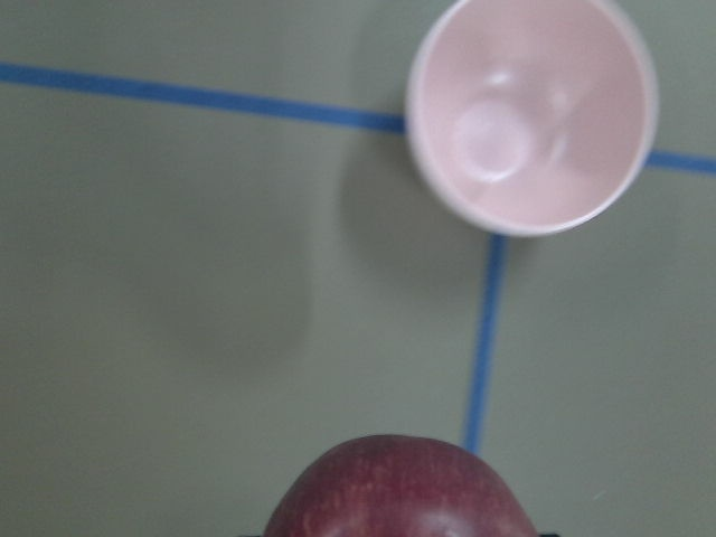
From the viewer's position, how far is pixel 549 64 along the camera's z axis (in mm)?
300

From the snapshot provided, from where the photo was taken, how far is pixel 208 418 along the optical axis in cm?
29.5

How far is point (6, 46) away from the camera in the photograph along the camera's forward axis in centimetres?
27.5

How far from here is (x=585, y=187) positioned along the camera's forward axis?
0.291 metres

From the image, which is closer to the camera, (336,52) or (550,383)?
(336,52)

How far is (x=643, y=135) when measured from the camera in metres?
0.280

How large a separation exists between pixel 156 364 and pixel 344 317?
10.8cm

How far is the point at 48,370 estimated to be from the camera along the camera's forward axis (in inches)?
11.10

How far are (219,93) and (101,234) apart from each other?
10.1 cm

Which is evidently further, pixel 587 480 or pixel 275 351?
pixel 587 480

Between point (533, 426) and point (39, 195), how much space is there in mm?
315

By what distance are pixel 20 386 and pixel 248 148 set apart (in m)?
0.180

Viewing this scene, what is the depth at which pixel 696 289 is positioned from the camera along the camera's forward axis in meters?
0.334

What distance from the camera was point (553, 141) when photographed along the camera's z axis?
1.013ft

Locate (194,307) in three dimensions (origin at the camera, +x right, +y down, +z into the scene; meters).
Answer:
(-0.091, 0.020, 0.290)

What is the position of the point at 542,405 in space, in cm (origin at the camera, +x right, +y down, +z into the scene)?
(11.5, 8.4, 32.4)

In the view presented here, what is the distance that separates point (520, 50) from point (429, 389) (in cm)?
20.5

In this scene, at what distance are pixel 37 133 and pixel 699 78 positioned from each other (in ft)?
1.283

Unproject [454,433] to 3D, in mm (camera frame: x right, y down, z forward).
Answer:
(59, 99, 316)

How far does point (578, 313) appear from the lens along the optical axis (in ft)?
1.066

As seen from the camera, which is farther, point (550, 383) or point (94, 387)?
point (550, 383)
